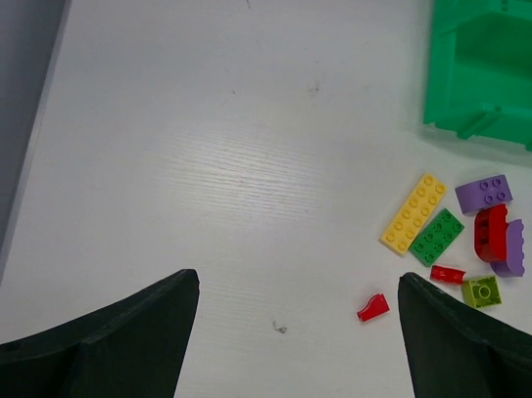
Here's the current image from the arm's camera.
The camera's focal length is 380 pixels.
If only the left half of the picture were kept, would the purple brick at <486, 193> be cropped out?
yes
After mirroring the image left-to-right, is the orange-yellow curved brick at <427, 193> on the right or left side?
left
